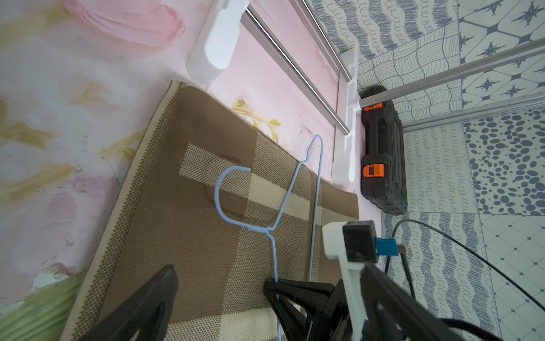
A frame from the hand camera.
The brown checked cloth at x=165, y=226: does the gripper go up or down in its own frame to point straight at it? down
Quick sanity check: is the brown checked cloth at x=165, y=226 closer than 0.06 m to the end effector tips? no
